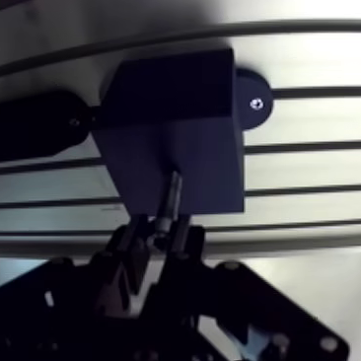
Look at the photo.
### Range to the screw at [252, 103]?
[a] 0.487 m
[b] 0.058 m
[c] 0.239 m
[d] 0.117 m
[c]

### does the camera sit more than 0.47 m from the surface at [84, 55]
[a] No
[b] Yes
[a]

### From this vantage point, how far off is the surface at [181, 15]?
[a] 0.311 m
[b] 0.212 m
[b]

